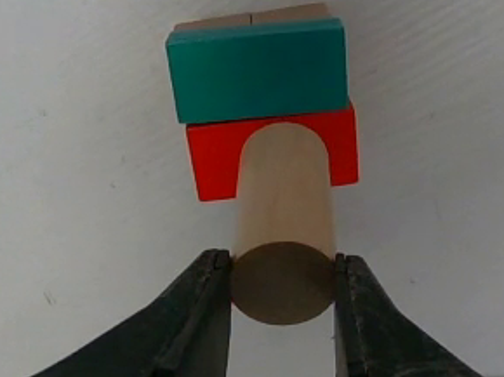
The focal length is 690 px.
If the camera's near clipping plane were pushed steadily outward, which of the short tan cylinder at (284,251) or the red block at (214,143) would get clipped first? -> The short tan cylinder.
Would the red block at (214,143) need a longer hook than the short tan cylinder at (284,251) to pull it in to the camera? -> Yes.
